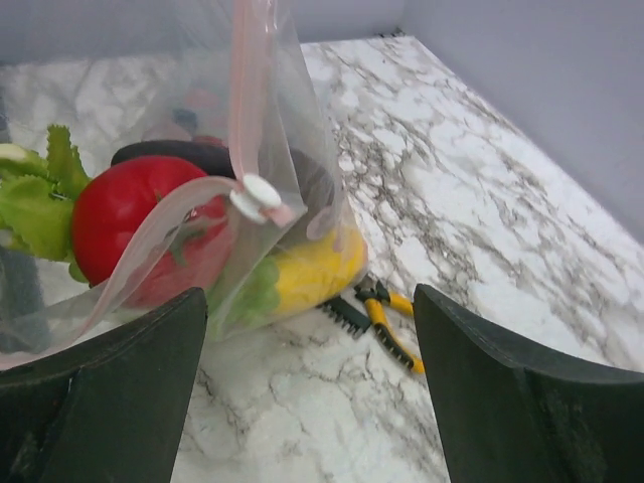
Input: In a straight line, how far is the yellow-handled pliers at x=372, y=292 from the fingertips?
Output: I'd put it at 25.9 cm.
